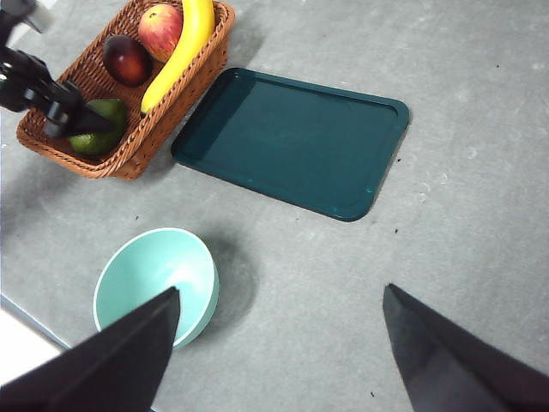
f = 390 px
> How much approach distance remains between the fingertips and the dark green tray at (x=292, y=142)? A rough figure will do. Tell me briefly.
About 0.36 m along the axis.
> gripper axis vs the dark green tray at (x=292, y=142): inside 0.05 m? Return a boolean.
true
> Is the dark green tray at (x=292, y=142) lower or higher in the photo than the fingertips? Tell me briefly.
In the photo, the dark green tray at (x=292, y=142) appears higher than the fingertips.
